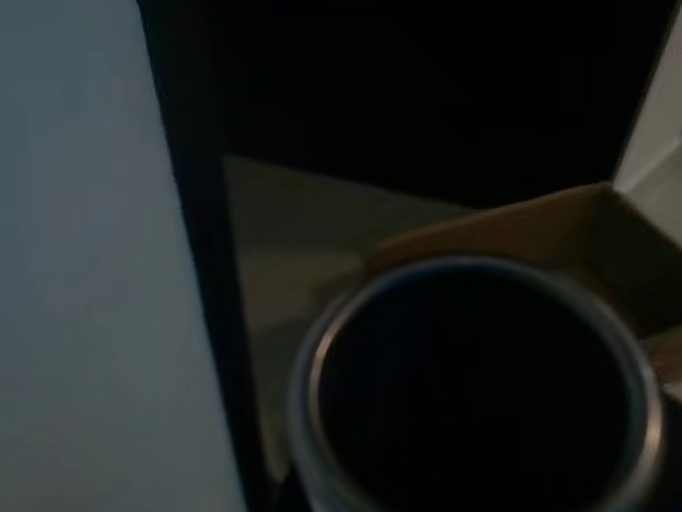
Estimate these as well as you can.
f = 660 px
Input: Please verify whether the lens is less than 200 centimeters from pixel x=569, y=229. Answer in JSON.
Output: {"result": true}
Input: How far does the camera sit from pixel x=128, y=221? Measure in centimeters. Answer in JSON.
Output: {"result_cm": 35.0}
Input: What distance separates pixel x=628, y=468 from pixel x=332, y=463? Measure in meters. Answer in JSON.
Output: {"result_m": 0.031}
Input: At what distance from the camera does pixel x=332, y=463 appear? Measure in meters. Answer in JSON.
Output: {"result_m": 0.063}
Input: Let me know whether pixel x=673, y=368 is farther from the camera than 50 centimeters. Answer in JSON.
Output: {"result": true}
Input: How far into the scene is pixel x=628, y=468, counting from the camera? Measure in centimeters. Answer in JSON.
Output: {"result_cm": 6.4}
